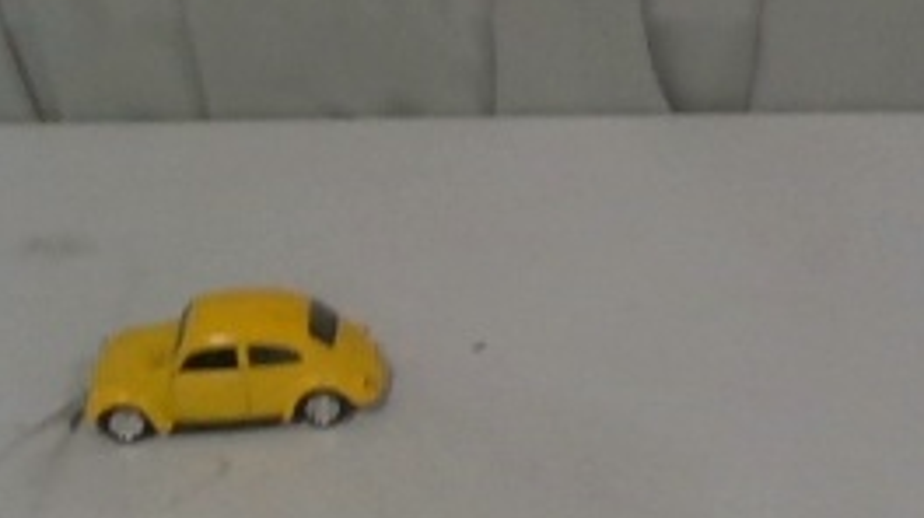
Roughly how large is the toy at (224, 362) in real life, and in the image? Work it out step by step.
Real span ≈ 9.9 cm
Opposite edges: (95, 374), (374, 349)
Span in the image = √((374 − 95)² + (374 − 349)²) = 280 px
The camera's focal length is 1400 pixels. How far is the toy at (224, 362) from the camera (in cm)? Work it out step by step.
Depth = focal length × real span / span in the image = 1400 × 9.9 / 280 = 49.5 cm
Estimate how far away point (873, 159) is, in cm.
68.8
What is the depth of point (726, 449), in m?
0.504
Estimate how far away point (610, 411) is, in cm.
52.5
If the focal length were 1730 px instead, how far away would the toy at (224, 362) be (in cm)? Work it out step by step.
Depth = focal length × real span / span in the image = 1730 × 9.9 / 280 = 61.2 cm
